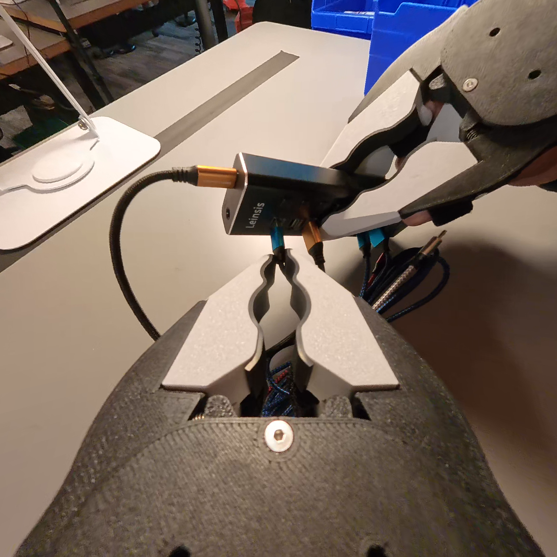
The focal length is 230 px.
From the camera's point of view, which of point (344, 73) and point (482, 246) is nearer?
point (482, 246)

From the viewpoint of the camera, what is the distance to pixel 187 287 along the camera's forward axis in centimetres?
22.4

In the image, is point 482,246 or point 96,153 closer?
point 482,246

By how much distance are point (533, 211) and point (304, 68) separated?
425 millimetres

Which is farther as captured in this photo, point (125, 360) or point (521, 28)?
point (125, 360)

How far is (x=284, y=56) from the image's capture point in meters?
0.456

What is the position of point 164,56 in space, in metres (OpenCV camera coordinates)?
(-1.238, -2.417, 2.547)

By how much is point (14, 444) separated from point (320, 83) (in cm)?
57.0

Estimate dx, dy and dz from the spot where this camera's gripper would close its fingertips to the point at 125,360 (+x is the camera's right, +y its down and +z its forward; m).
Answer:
(-0.127, 0.084, 0.041)

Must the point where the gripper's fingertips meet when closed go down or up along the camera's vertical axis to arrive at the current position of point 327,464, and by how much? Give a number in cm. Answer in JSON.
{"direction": "down", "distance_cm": 5.3}

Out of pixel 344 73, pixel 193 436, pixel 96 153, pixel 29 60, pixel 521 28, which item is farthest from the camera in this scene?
pixel 29 60

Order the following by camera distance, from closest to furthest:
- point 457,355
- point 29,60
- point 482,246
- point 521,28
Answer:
point 521,28
point 457,355
point 482,246
point 29,60

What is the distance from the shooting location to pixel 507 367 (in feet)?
0.583

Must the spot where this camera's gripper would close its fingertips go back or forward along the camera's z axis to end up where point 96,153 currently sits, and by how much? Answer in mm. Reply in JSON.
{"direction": "forward", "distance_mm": 175}

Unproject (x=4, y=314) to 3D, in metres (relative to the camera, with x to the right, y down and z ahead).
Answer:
(-0.256, 0.034, 0.219)

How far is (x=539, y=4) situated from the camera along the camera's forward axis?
0.102 meters

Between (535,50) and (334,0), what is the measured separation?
0.737 meters

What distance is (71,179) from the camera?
29.6 cm

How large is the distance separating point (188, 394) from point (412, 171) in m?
0.152

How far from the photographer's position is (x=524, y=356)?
0.181 m

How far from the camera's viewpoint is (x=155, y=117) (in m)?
0.373

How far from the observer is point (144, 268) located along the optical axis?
0.779 feet

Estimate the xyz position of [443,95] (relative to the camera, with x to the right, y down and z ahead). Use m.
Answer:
(0.092, -0.102, 0.130)

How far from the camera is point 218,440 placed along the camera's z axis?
0.163 ft

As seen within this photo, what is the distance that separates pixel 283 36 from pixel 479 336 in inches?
26.15

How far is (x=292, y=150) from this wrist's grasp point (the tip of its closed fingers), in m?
0.227

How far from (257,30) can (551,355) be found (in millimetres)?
751
